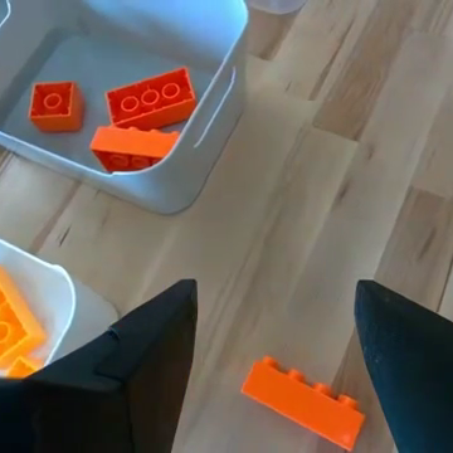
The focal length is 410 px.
[request] Quick one: is the orange block leftward of the tool tip? Reply YES or NO.
[reply] NO
[request] Forward distance along the approach axis, fingertips to the orange block? Roughly is fine.
[reply] 8 centimeters
[request] The orange block - up or down from the gripper axis in the wrist image?
[reply] Down
